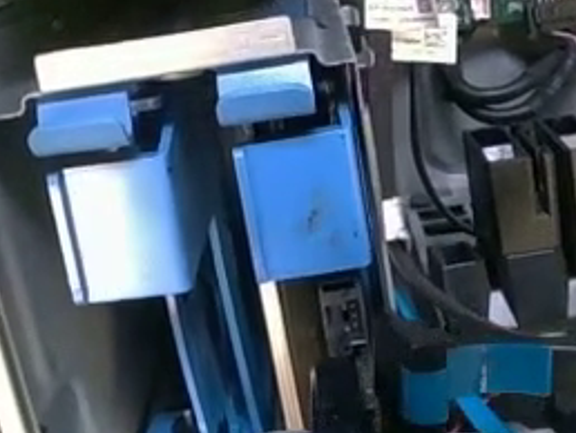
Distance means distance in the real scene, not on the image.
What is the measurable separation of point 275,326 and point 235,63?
0.181 ft

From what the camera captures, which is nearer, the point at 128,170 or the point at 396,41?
the point at 128,170

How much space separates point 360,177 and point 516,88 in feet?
0.448

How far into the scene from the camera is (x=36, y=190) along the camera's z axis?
0.173 meters

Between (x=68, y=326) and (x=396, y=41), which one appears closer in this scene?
(x=68, y=326)

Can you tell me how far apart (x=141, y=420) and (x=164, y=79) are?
111mm

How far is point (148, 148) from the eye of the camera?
0.534 ft

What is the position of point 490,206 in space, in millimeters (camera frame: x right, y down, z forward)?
(53, -3, 230)

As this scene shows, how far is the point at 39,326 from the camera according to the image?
0.575 ft

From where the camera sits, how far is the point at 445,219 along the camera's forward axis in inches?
10.81

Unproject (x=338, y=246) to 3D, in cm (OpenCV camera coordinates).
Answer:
(0.9, 0.5, 16.1)

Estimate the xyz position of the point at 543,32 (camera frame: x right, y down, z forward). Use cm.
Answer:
(8.3, -6.0, 28.0)

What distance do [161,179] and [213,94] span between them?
0.036m

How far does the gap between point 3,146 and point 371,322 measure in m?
0.077

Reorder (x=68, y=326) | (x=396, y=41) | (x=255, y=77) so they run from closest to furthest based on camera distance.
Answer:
(x=255, y=77) < (x=68, y=326) < (x=396, y=41)

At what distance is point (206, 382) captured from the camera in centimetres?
20.6

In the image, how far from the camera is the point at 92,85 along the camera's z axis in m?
0.151

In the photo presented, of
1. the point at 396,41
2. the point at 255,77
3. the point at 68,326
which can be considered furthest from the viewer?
the point at 396,41

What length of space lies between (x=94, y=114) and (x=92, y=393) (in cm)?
8.7

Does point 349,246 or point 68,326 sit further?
point 68,326

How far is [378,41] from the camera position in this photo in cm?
22.2

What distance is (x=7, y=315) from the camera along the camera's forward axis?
0.517ft

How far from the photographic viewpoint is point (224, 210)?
21.0cm
